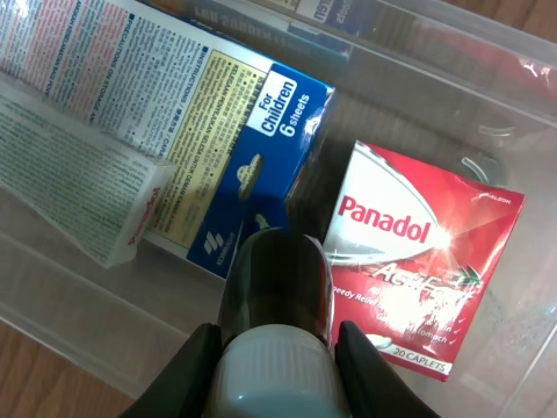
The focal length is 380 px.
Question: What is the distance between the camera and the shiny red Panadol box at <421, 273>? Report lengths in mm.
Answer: 154 millimetres

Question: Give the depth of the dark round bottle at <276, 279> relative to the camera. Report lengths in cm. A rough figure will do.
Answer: 10 centimetres

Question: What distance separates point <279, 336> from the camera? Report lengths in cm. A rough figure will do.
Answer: 8 centimetres

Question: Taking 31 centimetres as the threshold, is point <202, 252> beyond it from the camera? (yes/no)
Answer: no

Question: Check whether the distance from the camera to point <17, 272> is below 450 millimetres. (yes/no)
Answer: yes

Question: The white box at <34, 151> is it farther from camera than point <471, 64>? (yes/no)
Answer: no

